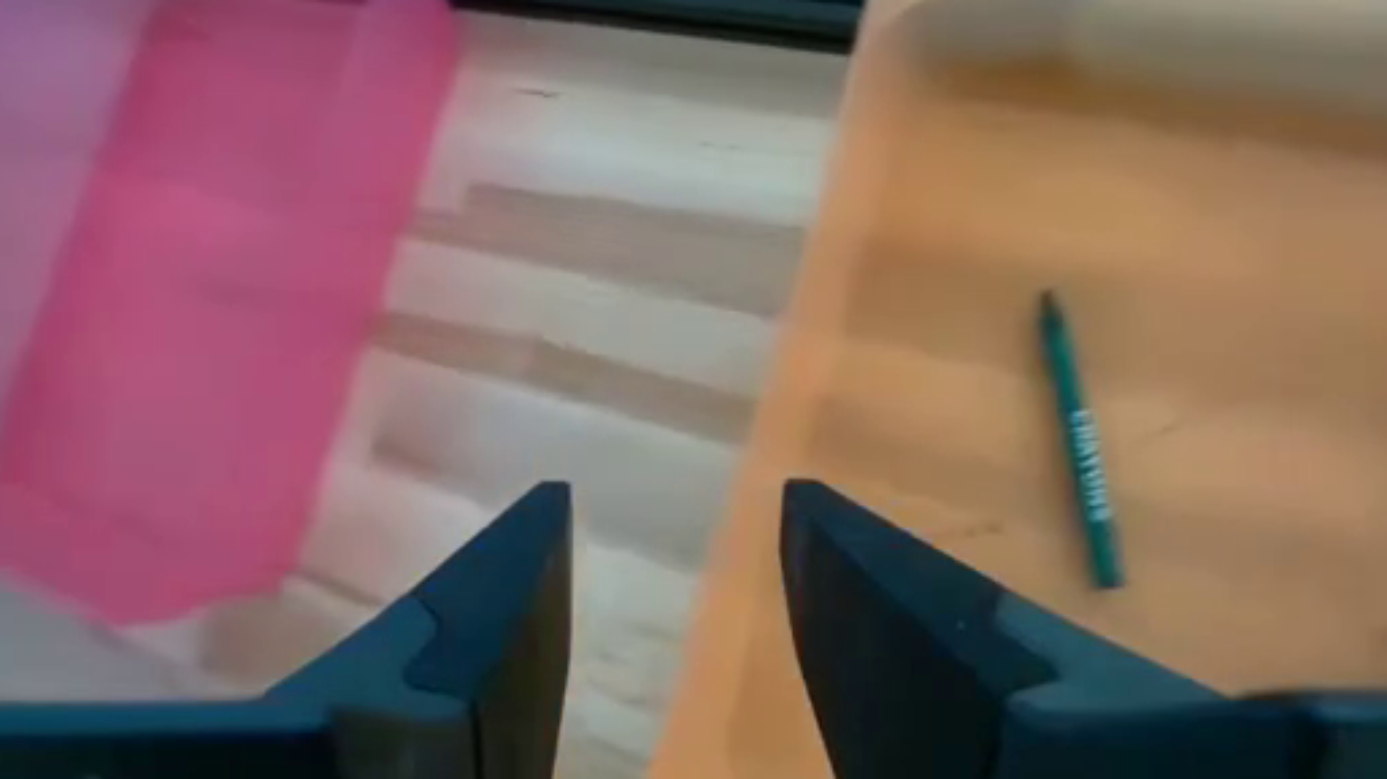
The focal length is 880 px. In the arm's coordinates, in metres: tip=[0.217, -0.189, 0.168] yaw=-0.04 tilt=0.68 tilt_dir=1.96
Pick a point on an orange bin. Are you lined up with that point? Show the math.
Orange bin: pixel (1236, 123)
Going straight down, the gripper lands at: (819, 561)
Gap right in the image ~ 0.132 m
Gap up in the image ~ 0.129 m
Image right, in the arm's axes = (cos(yaw), sin(yaw)) = (cos(-0.04), sin(-0.04)) = (0.999, -0.040)
Image up, in the arm's axes = (-sin(yaw), cos(yaw)) = (0.040, 0.999)
Move = gap right * image right + gap up * image up = 0.132 * (0.999, -0.040) + 0.129 * (0.040, 0.999) = (0.137, 0.124) m
Target = tip + move = (0.217, -0.189) + (0.137, 0.124) = (0.354, -0.065) m
Length of the move = sqrt(0.137**2 + 0.124**2) = 0.185 m
Lined up (within 0.02 m)? 0.185 >= 0.02, so no
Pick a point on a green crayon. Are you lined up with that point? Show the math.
Green crayon: pixel (1074, 442)
Going straight down, the gripper lands at: (819, 561)
Gap right in the image ~ 0.076 m
Gap up in the image ~ 0.034 m
Image right, in the arm's axes = (cos(yaw), sin(yaw)) = (cos(-0.04), sin(-0.04)) = (0.999, -0.040)
Image up, in the arm's axes = (-sin(yaw), cos(yaw)) = (0.040, 0.999)
Move = gap right * image right + gap up * image up = 0.076 * (0.999, -0.040) + 0.034 * (0.040, 0.999) = (0.077, 0.031) m
Target = tip + move = (0.217, -0.189) + (0.077, 0.031) = (0.294, -0.158) m
Length of the move = sqrt(0.077**2 + 0.031**2) = 0.083 m
Lined up (within 0.02 m)? 0.083 >= 0.02, so no
